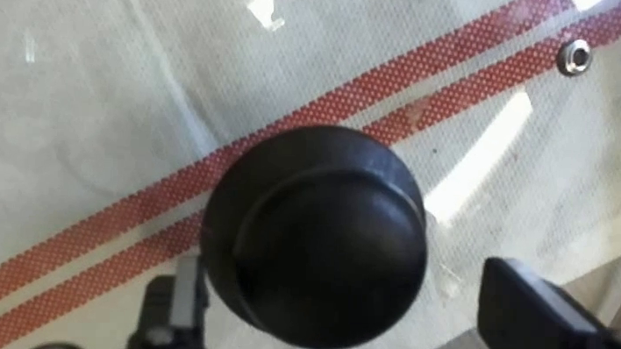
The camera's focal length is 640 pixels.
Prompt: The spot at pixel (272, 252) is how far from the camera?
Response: 15.3 centimeters

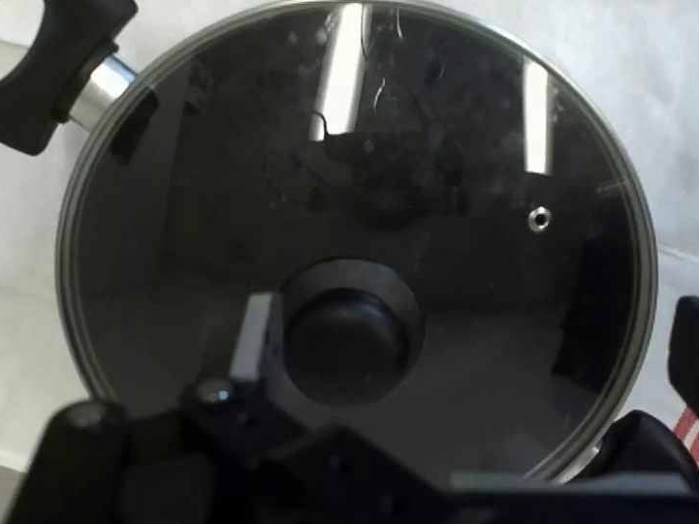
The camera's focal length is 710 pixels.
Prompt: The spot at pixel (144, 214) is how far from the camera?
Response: 27.7 centimeters

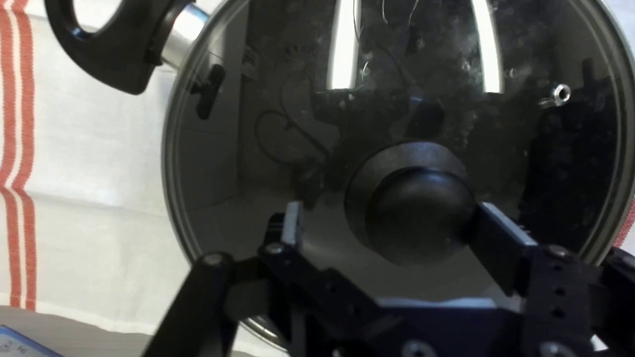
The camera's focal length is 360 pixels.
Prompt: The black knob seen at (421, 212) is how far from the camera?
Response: 14.5 centimeters

